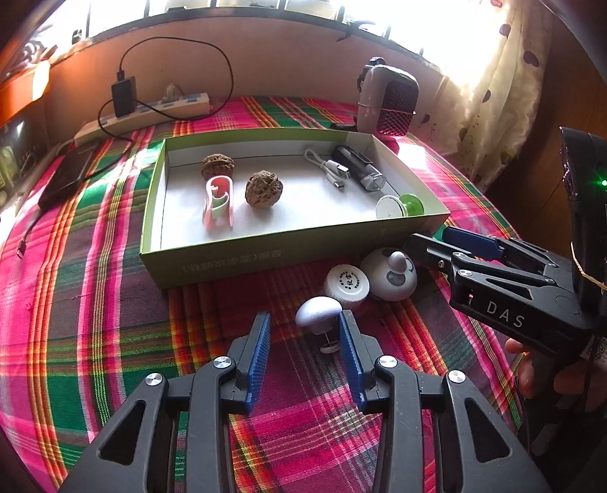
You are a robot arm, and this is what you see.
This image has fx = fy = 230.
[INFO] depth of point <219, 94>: 0.384 metres
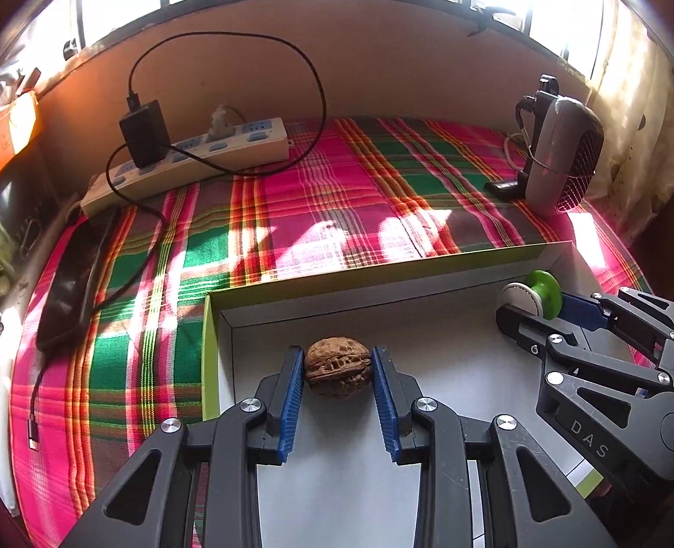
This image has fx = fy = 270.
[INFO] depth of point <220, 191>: 0.220 metres
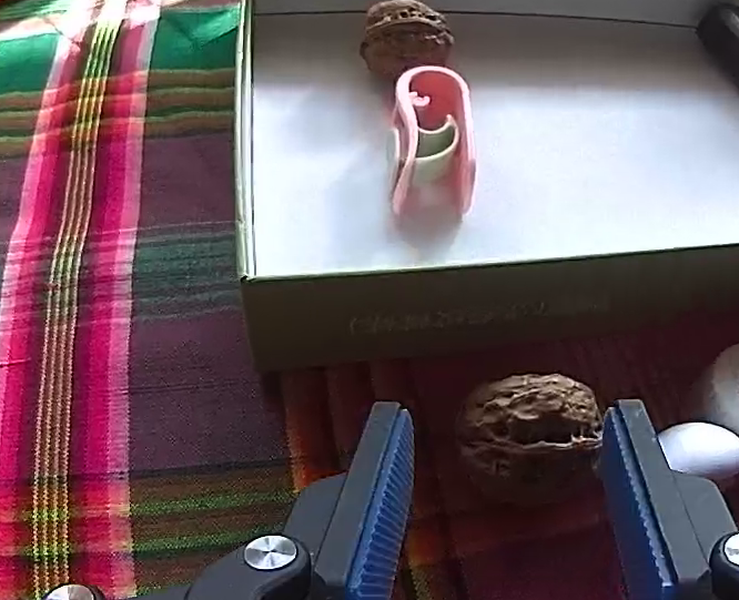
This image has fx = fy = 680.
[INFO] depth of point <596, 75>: 0.228 metres
